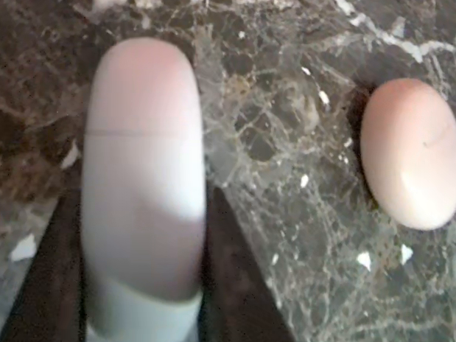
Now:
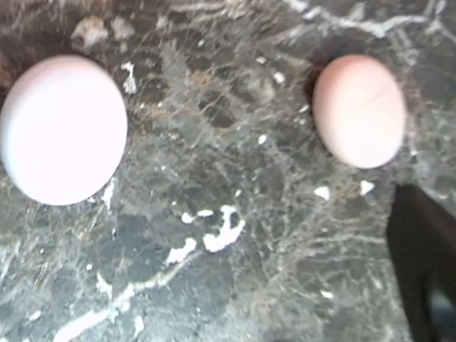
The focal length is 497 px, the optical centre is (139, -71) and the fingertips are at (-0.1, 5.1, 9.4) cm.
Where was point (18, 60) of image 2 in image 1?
out of view
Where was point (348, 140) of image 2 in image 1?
[412, 190]
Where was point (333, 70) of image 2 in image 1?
[389, 96]
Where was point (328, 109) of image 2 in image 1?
[385, 147]
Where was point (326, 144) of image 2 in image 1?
[375, 194]
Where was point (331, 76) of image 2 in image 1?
[390, 103]
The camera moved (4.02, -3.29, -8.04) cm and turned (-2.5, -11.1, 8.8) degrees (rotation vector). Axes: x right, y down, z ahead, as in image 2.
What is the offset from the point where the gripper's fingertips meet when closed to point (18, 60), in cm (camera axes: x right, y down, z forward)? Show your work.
Same point in image 1: out of view, so can't triangulate
Estimated depth ~ 20.4 cm
Right of the camera ~ -5.0 cm
Down from the camera ~ 5.0 cm
From the fingertips = (right, down, depth) - fingertips = (-5.0, 5.0, 20.4) - (-0.1, 5.1, 9.4) = (-4.9, -0.1, 11.0) cm
Between the fingers? no
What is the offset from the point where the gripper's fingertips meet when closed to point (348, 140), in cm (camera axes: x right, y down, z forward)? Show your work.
Same point in image 1: (412, 190)
Lens distortion: small
Without the rotation = (412, 190) rotated by (2.5, 11.1, -8.8) degrees = (588, 141)
Shift in x = 588 - 348 = 240 px
Pixels from centre = 588 - 139 = 449 px
Depth = (focal length * move right - pixels from centre * move ahead) / shift = (497 * 4.02 - 449 * (-8.04)) / 240 = (1997.94 - (-3609.96)) / 240 = 5607.9 / 240 = 23.4 cm
Right of the camera ~ 9.9 cm
Down from the camera ~ 9.3 cm
From the fingertips = (right, down, depth) - fingertips = (9.9, 9.3, 23.4) - (-0.1, 5.1, 9.4) = (10.0, 4.2, 14.0) cm
Between the fingers? no
